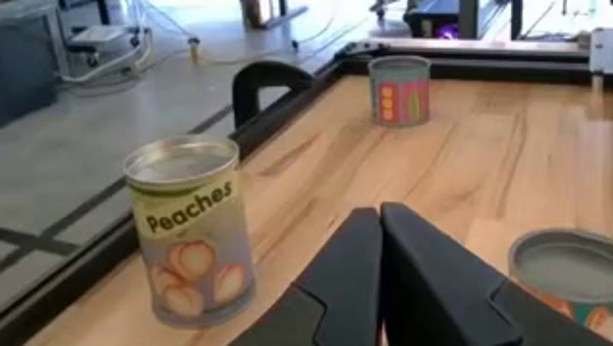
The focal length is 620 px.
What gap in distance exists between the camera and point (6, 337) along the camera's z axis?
0.383 meters

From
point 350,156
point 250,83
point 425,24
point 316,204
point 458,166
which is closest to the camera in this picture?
point 316,204

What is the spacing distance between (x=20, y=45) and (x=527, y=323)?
375.8 centimetres

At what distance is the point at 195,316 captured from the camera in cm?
38.4

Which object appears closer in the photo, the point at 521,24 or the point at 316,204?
the point at 316,204

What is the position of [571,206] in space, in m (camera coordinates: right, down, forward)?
(0.202, 0.025, 0.473)

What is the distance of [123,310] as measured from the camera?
0.410 metres

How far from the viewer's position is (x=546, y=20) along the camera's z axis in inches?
121.85

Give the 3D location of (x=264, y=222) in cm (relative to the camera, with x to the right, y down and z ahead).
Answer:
(-3.3, 3.8, 49.7)

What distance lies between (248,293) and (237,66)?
3581mm

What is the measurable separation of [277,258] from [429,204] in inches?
5.20

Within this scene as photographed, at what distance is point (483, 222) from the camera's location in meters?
0.465

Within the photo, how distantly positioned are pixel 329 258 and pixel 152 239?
29.7 cm

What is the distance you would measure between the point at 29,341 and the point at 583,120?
1.726 feet

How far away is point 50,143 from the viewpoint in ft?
10.061

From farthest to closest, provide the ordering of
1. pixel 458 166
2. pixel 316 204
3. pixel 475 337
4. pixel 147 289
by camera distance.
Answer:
pixel 458 166 → pixel 316 204 → pixel 147 289 → pixel 475 337

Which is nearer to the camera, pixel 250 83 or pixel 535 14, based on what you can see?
pixel 250 83

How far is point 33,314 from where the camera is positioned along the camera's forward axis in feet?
1.311

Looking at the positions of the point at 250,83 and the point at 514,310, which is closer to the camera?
the point at 514,310

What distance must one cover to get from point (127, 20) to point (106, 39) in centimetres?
67.8

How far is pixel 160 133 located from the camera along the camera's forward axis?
3038 millimetres

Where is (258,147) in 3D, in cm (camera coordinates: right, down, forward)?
(-4.8, -2.7, 63.0)

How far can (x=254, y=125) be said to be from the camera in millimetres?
640
